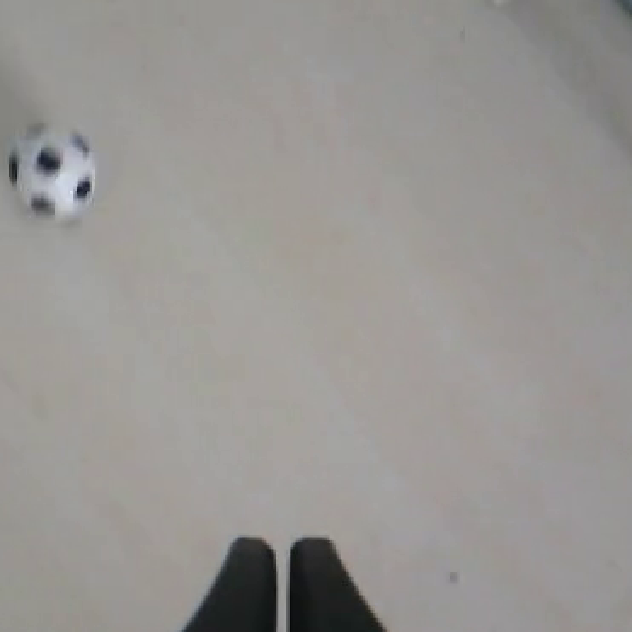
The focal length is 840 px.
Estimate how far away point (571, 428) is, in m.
0.403
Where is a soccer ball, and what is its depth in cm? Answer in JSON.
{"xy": [51, 162], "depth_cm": 38.0}
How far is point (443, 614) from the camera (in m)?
0.349
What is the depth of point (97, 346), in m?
0.371
